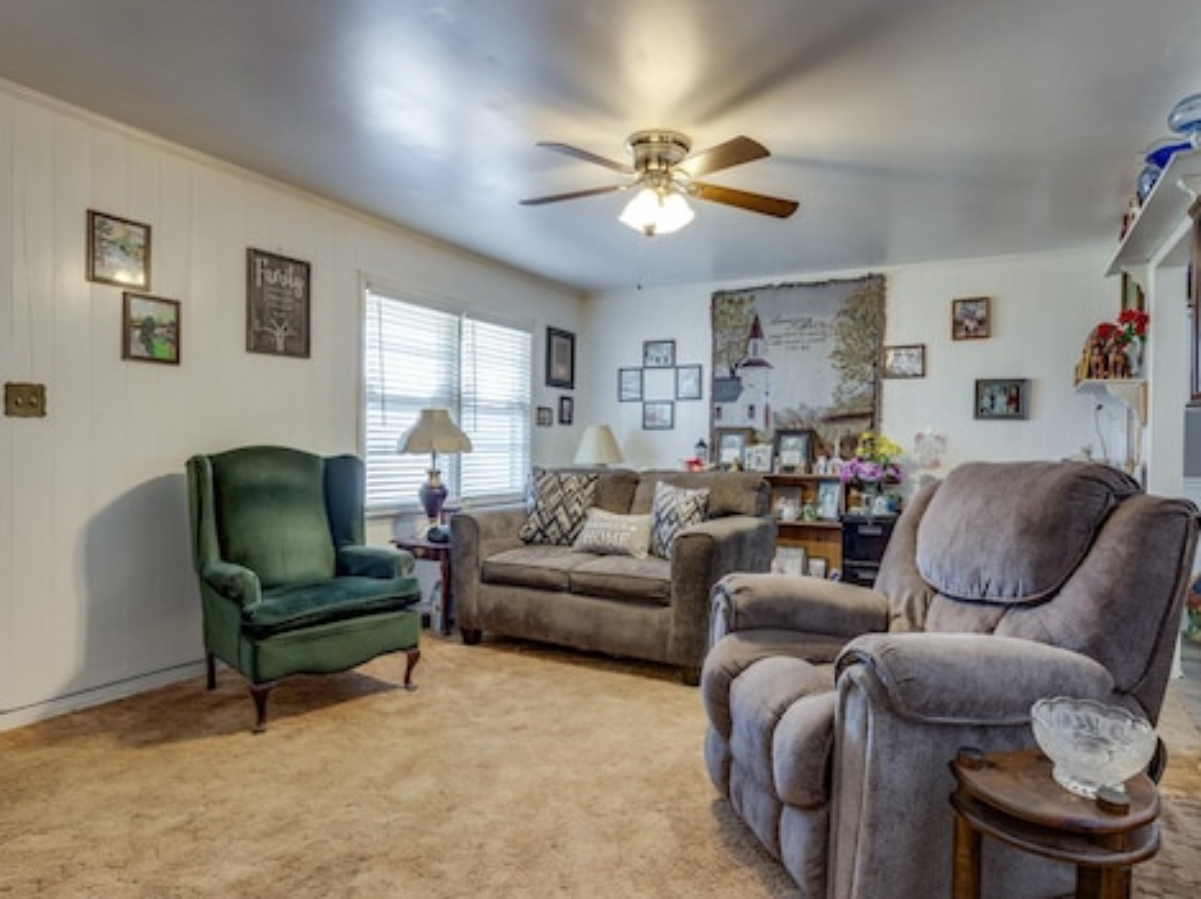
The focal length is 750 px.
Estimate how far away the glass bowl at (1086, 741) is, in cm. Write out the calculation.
Edges: (1031, 733), (1157, 734)
Real span ≈ 22.3 cm
Apparent span = √((1157 - 1031)² + (734 - 733)²) = 126 px
Distance from the camera = focal length × real span / apparent span = 750 × 22.3 / 126 = 132.7 cm
